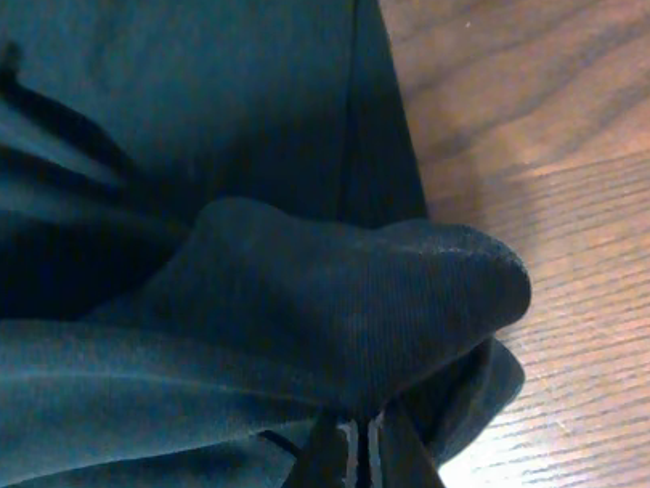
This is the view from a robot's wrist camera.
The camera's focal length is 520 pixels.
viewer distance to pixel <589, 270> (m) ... 0.191
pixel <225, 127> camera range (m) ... 0.206
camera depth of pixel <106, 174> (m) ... 0.213
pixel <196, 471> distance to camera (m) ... 0.206
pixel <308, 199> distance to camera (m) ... 0.204
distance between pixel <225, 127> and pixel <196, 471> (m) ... 0.134
